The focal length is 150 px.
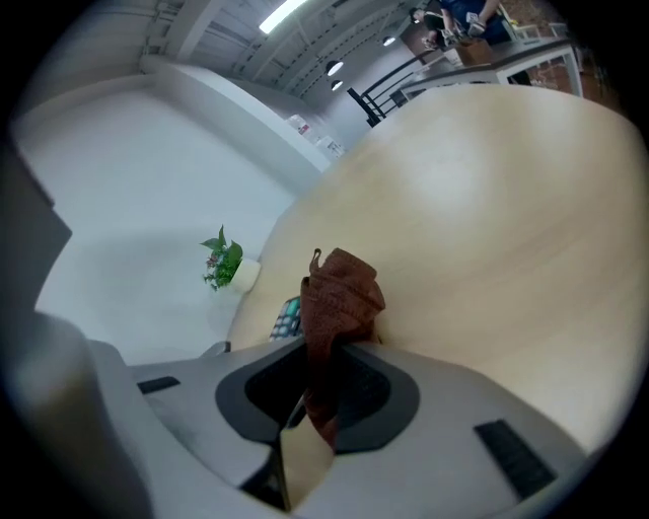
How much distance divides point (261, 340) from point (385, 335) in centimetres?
25.6

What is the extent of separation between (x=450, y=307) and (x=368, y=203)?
0.200 m

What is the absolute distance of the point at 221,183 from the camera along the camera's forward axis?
0.733 meters

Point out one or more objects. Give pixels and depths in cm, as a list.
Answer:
- cloth [344, 295]: 9.1 cm

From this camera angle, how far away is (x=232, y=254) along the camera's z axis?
1.582 ft

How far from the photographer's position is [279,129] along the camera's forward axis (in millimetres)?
1010

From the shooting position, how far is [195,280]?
47.9 centimetres

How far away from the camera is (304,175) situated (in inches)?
46.47

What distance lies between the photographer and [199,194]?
61.1 cm

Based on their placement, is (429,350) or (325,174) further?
(325,174)

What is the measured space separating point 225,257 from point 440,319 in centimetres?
55.7

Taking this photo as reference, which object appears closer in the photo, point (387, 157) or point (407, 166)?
point (407, 166)

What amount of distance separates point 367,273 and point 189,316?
624 millimetres

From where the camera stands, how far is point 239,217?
744 mm

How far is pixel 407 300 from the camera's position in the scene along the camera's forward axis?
0.391ft

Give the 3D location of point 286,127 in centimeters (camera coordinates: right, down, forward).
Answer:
(-34.9, -122.3, 114.9)

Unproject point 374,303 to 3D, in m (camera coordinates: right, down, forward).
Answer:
(0.033, 0.029, 0.093)

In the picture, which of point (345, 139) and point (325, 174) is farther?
point (345, 139)
